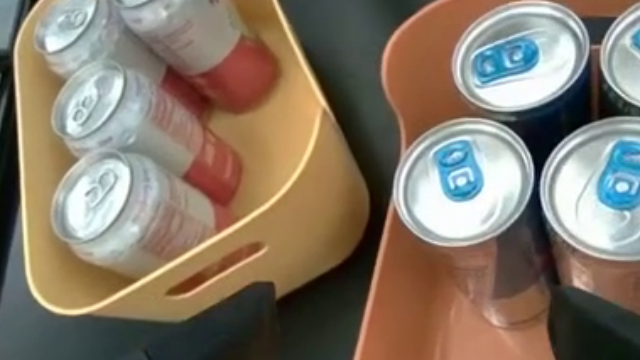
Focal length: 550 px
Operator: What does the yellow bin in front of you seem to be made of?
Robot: Smooth plastic
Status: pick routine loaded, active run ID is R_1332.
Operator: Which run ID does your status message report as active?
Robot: The active run ID is R_1332.
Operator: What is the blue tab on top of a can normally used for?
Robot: It is pulled up to open the can.
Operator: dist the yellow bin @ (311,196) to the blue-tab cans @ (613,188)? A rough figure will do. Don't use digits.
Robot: Fourteen centimetres.
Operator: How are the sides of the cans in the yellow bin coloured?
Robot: They are whitish on the upper part with a red band at the bottom.
